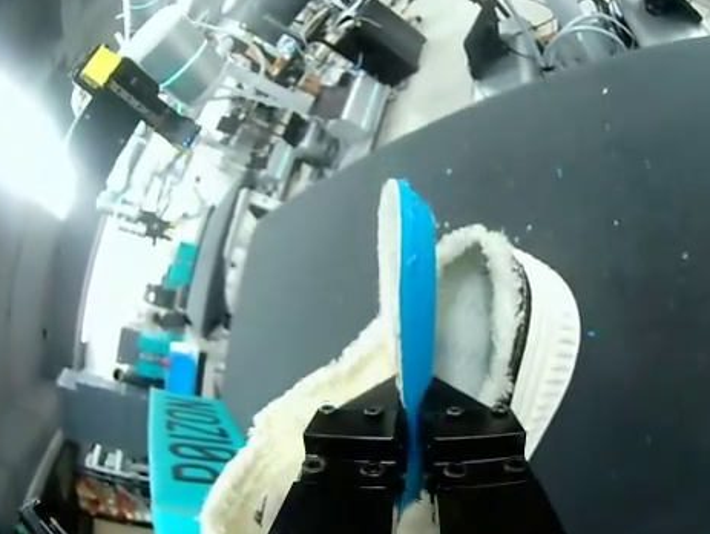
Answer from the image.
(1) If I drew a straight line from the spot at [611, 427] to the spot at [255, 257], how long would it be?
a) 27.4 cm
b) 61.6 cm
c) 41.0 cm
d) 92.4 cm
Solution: b)
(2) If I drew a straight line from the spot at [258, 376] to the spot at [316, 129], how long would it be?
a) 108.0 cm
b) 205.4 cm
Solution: b)
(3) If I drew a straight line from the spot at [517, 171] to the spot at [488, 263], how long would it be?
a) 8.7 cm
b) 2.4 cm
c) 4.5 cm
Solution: a)
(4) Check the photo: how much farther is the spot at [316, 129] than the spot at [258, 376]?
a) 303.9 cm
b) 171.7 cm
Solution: b)
